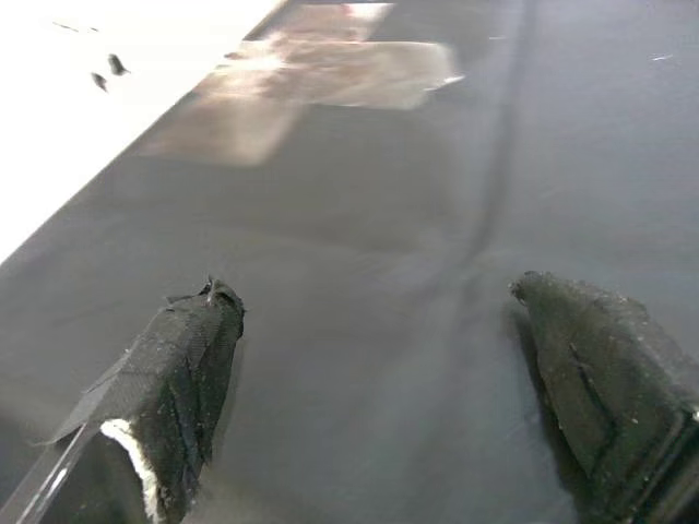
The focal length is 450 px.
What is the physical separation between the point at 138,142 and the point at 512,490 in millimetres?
221

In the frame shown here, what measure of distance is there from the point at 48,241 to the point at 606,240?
20.6cm

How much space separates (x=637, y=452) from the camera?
63mm

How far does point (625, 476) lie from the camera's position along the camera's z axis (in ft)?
0.21

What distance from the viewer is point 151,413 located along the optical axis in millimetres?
61

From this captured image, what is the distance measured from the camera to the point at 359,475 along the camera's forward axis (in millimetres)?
95

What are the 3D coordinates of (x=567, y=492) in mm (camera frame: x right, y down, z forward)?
(43, 45, 87)

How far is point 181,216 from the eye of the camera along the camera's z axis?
176mm

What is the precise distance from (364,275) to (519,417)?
0.192ft

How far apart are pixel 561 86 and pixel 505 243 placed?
0.11 m

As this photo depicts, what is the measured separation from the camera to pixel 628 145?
0.16 metres

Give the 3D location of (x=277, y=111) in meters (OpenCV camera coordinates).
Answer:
(-0.037, -0.076, 0.223)

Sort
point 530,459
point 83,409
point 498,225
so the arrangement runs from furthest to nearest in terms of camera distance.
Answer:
point 498,225
point 530,459
point 83,409

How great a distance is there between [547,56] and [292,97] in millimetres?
131

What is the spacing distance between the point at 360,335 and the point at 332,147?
10.0 centimetres

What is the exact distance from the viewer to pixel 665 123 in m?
0.17

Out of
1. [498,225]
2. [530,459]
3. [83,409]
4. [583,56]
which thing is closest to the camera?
[83,409]

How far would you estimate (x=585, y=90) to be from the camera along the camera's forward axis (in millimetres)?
194

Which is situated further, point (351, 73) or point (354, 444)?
point (351, 73)

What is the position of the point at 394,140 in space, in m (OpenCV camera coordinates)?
(0.019, -0.052, 0.188)

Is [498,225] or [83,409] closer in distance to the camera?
[83,409]

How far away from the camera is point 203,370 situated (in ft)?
0.25

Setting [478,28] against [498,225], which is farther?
[478,28]
